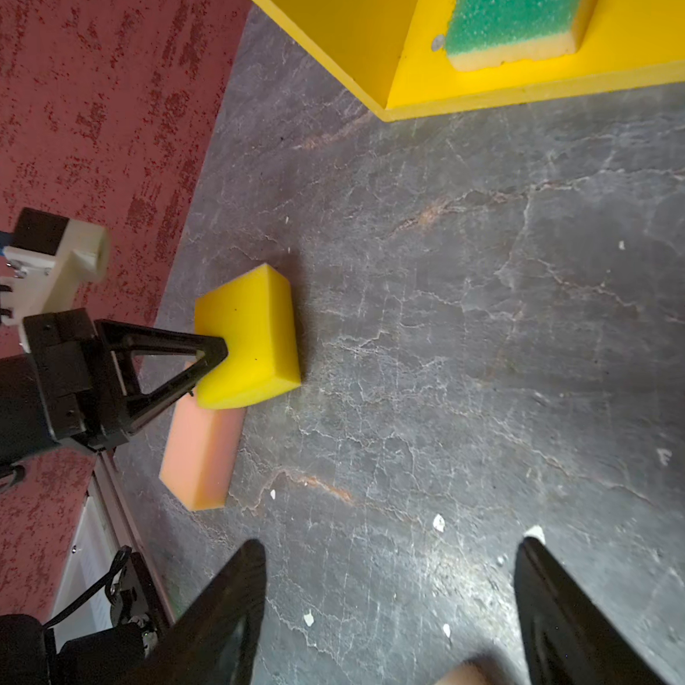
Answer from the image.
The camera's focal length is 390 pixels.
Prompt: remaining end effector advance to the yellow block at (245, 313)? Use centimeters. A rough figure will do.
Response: The yellow block at (245, 313) is 21 cm ahead.

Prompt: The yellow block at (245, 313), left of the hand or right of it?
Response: Left for the yellow block at (245, 313).

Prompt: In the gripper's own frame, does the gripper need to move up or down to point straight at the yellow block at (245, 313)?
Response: Shift down.

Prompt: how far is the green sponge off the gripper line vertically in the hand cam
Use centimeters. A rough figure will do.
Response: 13 cm up relative to the gripper axis.

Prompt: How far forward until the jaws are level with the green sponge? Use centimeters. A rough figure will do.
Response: I'd say 17 cm.

